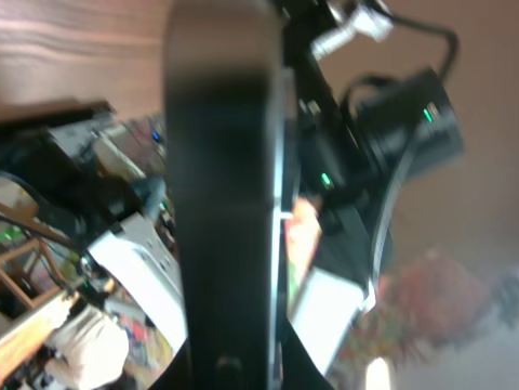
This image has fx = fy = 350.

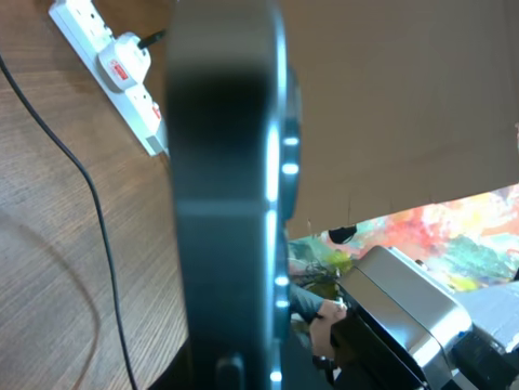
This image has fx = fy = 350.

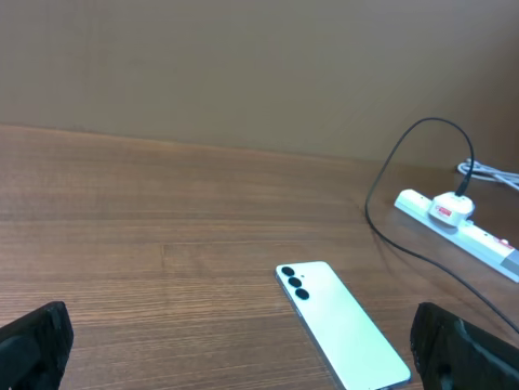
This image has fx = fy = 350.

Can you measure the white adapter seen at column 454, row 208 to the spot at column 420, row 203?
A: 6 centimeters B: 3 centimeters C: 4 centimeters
A: 6 centimeters
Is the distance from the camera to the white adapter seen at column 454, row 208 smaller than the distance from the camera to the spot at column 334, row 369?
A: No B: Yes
A: No
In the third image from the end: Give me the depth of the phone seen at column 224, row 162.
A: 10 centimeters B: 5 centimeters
B: 5 centimeters
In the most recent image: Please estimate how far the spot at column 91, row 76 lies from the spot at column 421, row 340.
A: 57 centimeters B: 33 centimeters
A: 57 centimeters
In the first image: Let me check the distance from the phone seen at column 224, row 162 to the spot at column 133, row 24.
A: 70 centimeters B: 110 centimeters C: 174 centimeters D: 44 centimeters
D: 44 centimeters
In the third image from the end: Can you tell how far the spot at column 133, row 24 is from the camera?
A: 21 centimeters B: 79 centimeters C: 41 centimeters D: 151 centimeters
C: 41 centimeters
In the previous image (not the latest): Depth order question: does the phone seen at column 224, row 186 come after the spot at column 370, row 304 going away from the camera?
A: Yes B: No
B: No
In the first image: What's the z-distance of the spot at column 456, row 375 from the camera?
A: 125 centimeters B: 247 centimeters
B: 247 centimeters
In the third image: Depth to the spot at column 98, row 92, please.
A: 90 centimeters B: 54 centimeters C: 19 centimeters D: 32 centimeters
B: 54 centimeters
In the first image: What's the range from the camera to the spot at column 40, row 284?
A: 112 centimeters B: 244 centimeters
B: 244 centimeters
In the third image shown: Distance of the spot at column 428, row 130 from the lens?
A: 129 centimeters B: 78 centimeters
B: 78 centimeters
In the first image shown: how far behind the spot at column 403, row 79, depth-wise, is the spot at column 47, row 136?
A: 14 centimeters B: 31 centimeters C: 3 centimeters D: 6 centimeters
A: 14 centimeters
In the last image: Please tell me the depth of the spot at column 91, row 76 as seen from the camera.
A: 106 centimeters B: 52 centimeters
B: 52 centimeters
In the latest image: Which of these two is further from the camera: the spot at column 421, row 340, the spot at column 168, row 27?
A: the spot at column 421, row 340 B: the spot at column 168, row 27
B: the spot at column 168, row 27
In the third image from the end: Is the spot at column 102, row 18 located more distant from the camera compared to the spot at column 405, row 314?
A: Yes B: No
B: No
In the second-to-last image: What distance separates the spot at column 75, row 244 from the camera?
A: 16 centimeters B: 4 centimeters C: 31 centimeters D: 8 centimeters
C: 31 centimeters
